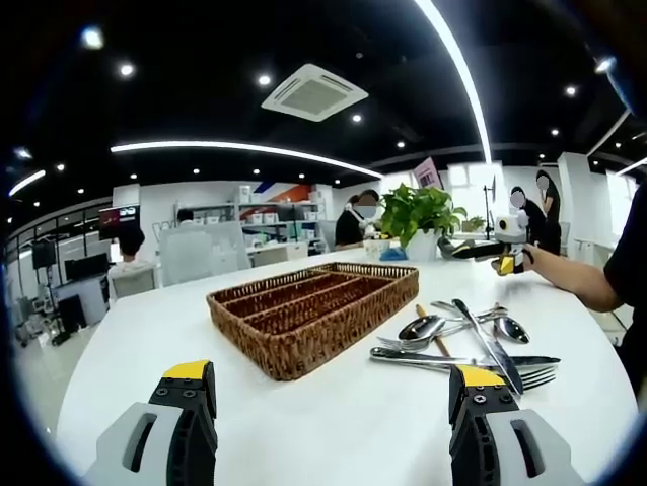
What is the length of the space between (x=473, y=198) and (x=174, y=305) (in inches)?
205.69

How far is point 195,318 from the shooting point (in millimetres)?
361

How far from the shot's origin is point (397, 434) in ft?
0.310

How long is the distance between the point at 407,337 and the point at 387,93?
9.722ft

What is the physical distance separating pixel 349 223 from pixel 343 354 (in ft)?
4.988

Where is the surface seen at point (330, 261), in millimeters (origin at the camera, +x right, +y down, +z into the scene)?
(31, 86, 999)

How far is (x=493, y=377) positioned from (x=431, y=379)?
11.0cm

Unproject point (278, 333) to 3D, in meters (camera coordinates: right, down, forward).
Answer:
(-0.061, 0.118, 0.263)

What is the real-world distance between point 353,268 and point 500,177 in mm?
5043

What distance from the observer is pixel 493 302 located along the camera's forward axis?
0.284 metres

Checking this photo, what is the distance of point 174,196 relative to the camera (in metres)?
3.671

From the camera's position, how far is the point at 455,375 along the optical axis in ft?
0.245

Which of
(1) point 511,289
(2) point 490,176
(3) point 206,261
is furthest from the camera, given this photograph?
(2) point 490,176

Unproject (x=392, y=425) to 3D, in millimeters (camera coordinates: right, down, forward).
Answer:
(48, 127, 104)

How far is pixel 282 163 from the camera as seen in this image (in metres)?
4.603

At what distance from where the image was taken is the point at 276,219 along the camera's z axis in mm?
4274

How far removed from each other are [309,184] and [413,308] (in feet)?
18.284

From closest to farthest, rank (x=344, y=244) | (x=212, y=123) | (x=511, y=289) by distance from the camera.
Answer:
(x=511, y=289), (x=344, y=244), (x=212, y=123)

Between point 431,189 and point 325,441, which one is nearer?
point 325,441

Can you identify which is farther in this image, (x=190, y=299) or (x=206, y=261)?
(x=206, y=261)

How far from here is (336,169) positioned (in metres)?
5.338

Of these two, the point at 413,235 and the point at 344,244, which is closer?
the point at 413,235

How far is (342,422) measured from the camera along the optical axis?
11.6cm
